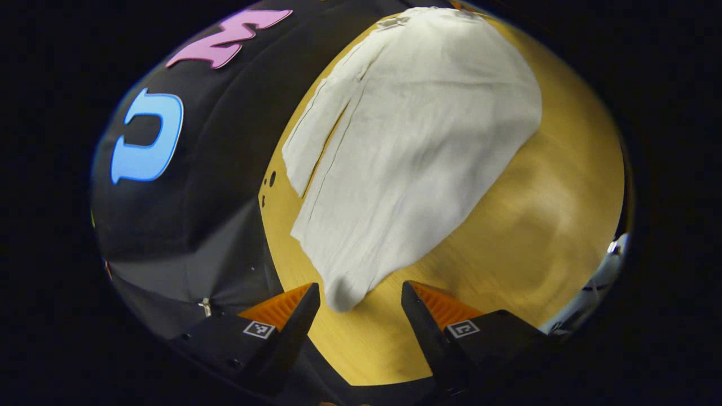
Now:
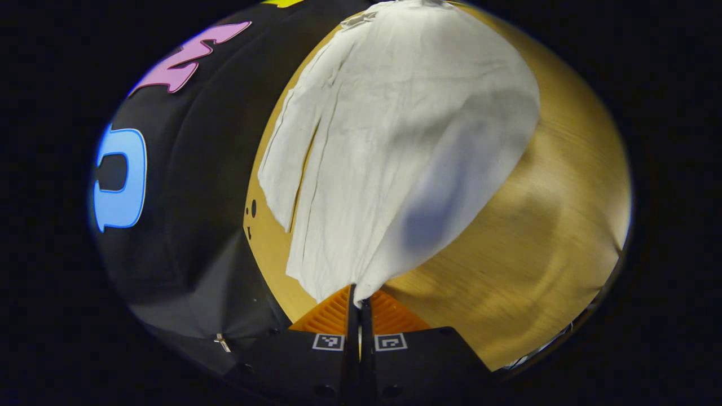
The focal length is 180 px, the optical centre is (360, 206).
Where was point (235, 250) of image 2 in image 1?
[245, 217]
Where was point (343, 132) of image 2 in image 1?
[362, 119]
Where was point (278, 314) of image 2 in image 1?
[271, 285]
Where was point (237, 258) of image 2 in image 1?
[245, 226]
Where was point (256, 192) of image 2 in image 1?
[277, 164]
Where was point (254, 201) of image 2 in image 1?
[274, 172]
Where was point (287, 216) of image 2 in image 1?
[303, 184]
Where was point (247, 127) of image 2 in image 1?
[279, 107]
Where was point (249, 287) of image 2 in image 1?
[249, 255]
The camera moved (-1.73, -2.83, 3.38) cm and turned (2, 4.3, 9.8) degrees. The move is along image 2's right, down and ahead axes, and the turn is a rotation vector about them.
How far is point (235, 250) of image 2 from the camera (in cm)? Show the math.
Match in image 1: (245, 217)
Lens distortion: too large to triangulate
Estimated depth ~ 52.6 cm
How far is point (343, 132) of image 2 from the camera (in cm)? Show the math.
Match in image 1: (362, 119)
Lens distortion: too large to triangulate
Estimated depth ~ 19.0 cm
